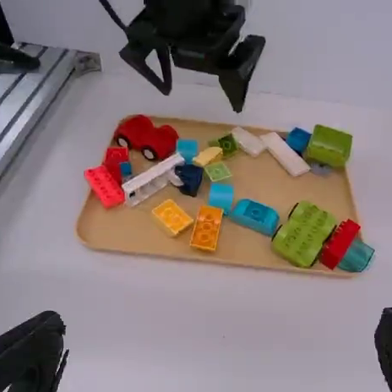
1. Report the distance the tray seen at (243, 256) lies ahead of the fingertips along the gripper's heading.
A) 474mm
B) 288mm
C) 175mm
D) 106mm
B) 288mm
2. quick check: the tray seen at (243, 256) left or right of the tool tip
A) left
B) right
B) right
